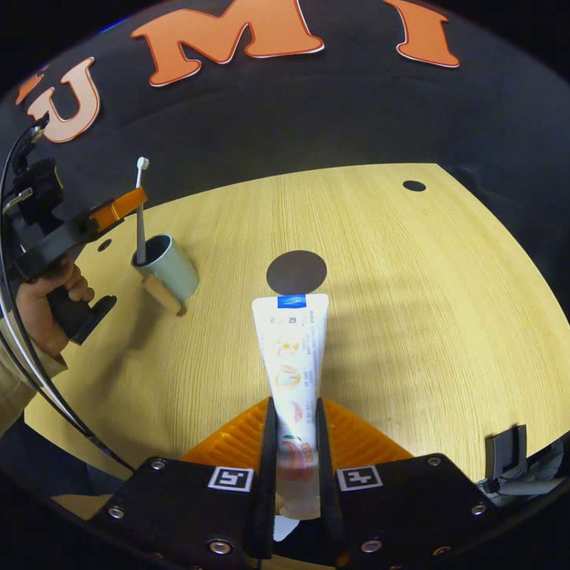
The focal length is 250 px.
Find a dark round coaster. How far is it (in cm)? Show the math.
Pixel: (294, 275)
Endpoints: (267, 274), (326, 271)
Apparent size = sqrt((326 - 267)**2 + (274 - 271)**2) = 59 px
True size ~ 8.7 cm
Distance = focal length * true size / apparent size = 250 * 8.7 / 59 = 36.9 cm
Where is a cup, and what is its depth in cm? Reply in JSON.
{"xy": [168, 264], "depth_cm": 31.2}
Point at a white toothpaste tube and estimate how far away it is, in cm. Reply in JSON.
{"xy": [291, 317], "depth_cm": 11.1}
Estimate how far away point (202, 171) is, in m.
0.554
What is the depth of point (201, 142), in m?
0.476
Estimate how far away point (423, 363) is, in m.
0.249
